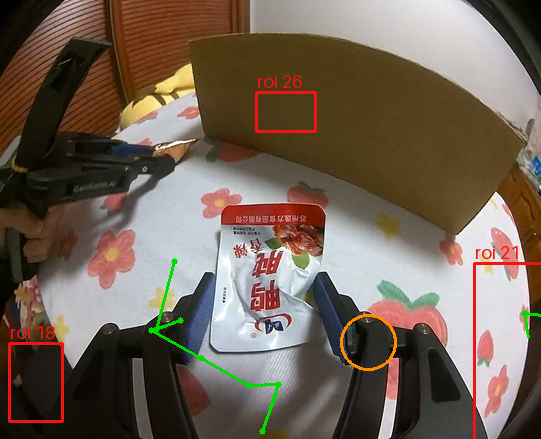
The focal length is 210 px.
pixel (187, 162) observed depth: 20 centimetres
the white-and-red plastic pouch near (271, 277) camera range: 10 centimetres
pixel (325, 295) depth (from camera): 9 centimetres
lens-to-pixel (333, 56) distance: 10 centimetres
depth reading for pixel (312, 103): 14 centimetres
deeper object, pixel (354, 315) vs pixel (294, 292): Pixel (294, 292)
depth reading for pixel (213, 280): 10 centimetres
